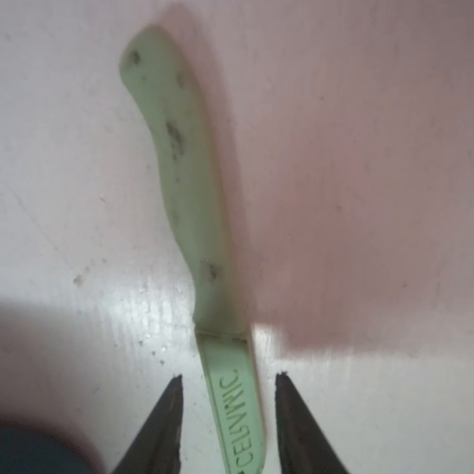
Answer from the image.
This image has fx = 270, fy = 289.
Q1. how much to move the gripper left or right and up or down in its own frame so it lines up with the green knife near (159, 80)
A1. Left 0.021 m, up 0.090 m.

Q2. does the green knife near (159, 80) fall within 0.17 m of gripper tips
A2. Yes.

